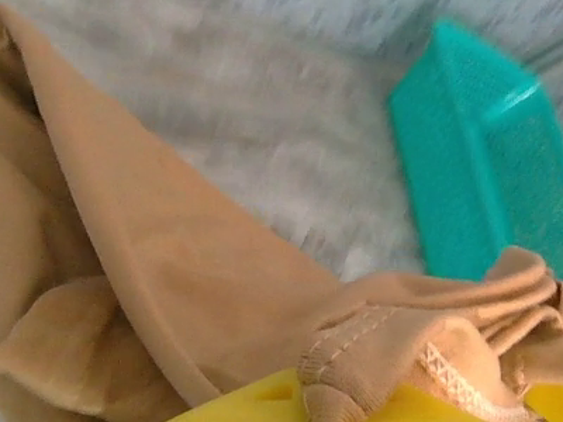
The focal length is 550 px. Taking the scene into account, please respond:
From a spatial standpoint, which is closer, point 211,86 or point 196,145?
point 196,145

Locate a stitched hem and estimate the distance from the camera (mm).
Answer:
(346, 381), 75 mm

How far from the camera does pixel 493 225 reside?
482 mm

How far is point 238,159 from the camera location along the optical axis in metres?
0.459

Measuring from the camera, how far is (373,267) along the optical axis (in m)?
0.521

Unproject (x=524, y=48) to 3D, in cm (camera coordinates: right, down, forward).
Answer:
(34.7, -23.2, 75.9)

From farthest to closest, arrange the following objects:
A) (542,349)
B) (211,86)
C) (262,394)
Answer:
(211,86)
(542,349)
(262,394)

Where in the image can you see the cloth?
(97,234)

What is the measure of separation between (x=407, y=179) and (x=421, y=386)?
0.542 meters

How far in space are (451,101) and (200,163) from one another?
262 millimetres

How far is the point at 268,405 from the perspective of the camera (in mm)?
77

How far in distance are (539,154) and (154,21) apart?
0.511 m

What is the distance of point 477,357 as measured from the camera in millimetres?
96

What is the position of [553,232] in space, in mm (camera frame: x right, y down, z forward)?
(342, 28, 671)

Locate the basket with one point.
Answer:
(494,176)

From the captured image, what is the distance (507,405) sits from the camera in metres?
0.102

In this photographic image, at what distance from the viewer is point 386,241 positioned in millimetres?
549

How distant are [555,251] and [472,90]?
227mm

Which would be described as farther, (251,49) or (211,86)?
(251,49)

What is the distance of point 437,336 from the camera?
0.088m
